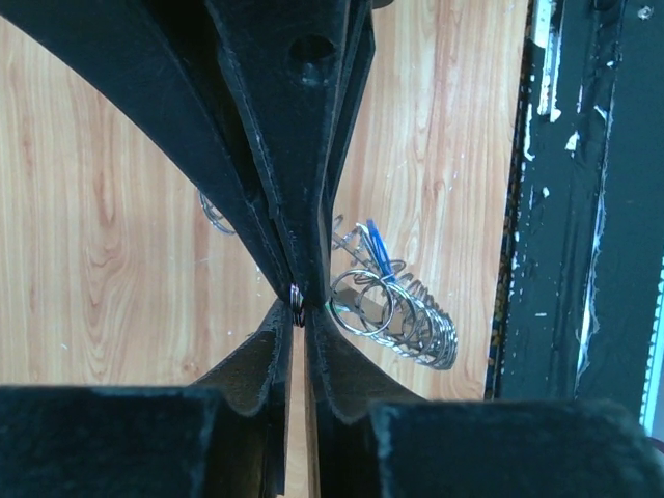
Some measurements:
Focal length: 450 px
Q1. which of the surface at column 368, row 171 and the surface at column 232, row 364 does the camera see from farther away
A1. the surface at column 368, row 171

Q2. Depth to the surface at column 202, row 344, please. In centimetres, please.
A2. 42.4 cm

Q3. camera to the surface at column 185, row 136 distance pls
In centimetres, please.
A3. 8.3 cm

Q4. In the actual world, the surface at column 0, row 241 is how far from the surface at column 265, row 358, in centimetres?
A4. 46.1 cm

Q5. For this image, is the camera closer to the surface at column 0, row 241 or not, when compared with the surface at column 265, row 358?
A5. no

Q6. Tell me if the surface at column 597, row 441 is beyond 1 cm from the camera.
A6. yes

